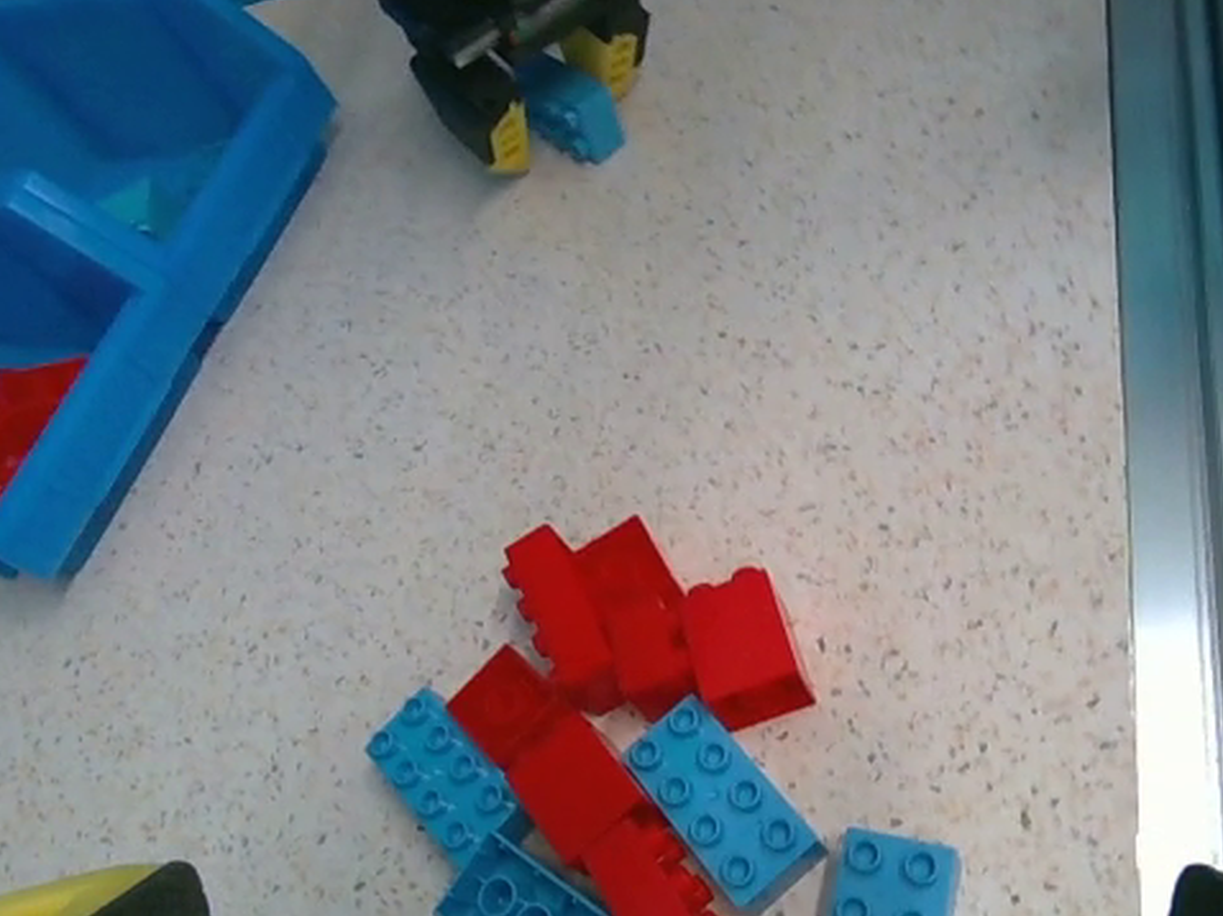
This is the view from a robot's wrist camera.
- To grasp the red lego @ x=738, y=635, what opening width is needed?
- 0.032 m.
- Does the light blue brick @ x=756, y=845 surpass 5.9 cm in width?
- No.
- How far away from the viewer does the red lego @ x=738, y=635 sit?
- 0.317 m.
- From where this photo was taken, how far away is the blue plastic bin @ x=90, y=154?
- 0.647 m.
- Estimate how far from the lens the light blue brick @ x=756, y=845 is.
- 0.296 m.
